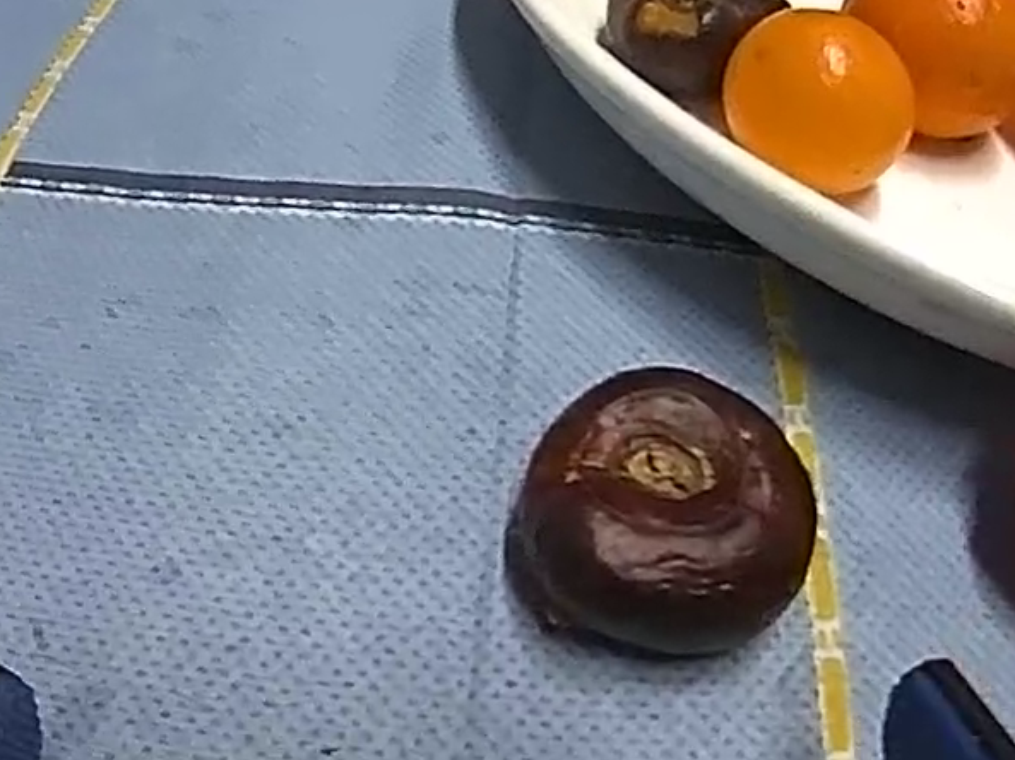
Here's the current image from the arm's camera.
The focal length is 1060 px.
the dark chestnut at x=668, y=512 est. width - 4 centimeters.
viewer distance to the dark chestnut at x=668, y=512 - 13 centimeters.
